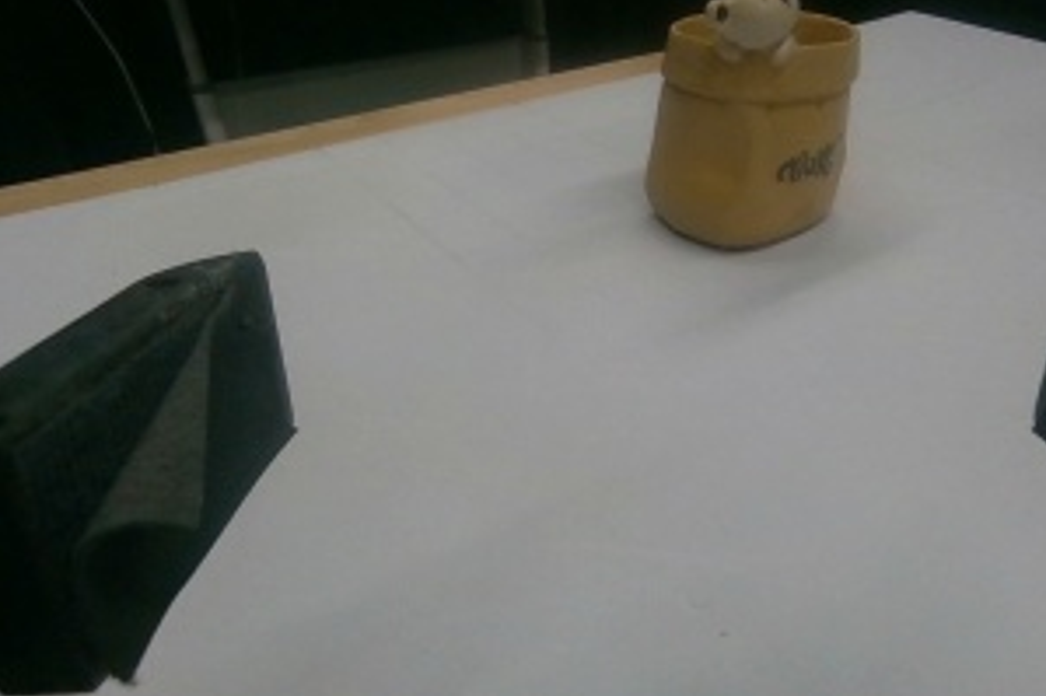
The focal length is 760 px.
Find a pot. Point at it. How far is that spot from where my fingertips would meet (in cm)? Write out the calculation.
Where the fingertips would meet: pixel (661, 297), depth ≈ 10.8 cm
Pot: pixel (757, 127), depth ≈ 27.9 cm
Forward = object depth - fingertip depth = 27.9 - 10.8 = 17.1 cm
Right of the fingertips ≈ 4.3 cm
Down from the fingertips ≈ -7.0 cm
Straight-line distance = sqrt(forward^2 + right^2 + down^2) = sqrt(17.1^2 + 4.3^2 + (-7.0)^2) = 19.0 cm
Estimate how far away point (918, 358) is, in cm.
24.8
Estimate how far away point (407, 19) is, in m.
1.70
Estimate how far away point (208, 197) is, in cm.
35.2
